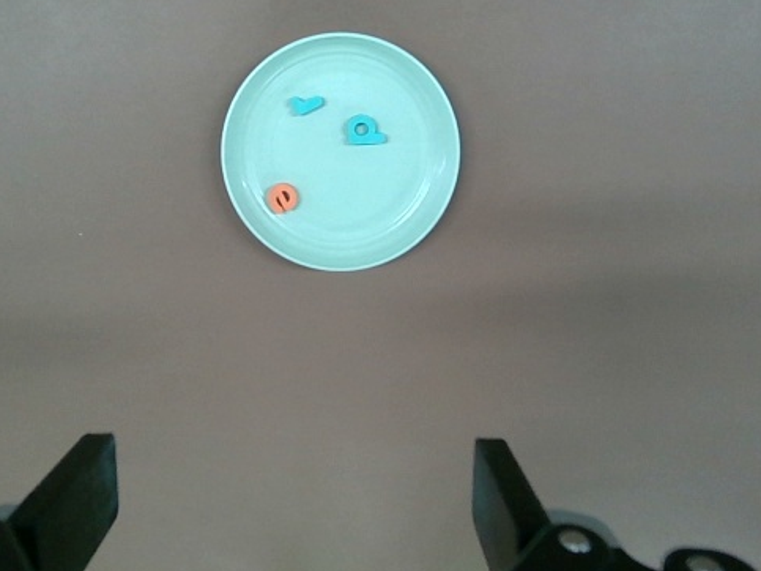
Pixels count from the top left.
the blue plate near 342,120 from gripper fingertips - 39 centimeters.
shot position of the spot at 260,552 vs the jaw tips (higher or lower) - Lower.
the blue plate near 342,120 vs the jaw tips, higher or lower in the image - Higher.
